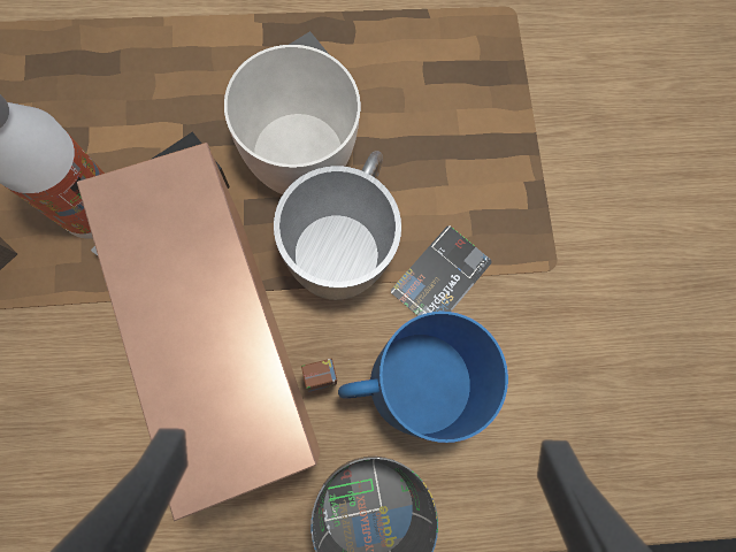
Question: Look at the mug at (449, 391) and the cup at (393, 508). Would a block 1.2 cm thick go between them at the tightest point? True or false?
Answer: True.

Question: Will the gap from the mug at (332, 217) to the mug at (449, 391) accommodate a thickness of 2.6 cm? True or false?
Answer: True.

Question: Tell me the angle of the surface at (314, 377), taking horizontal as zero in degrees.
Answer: 1 degree.

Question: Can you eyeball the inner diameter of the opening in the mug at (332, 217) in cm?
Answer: 8.9 cm.

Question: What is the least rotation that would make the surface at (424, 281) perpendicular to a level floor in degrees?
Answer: 90 degrees.

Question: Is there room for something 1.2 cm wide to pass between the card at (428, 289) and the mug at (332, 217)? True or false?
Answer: True.

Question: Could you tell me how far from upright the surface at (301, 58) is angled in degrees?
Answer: 1 degree.

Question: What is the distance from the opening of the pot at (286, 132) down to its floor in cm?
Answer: 9.0 cm.

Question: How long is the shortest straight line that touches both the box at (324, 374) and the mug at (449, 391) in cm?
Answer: 0.5 cm.

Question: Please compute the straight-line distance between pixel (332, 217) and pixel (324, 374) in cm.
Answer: 16.1 cm.

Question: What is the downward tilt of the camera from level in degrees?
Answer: 76 degrees.

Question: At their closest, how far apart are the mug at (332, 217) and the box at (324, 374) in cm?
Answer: 5.1 cm.

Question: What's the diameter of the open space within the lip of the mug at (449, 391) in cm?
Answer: 8.7 cm.

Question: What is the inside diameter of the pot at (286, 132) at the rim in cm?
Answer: 10.3 cm.

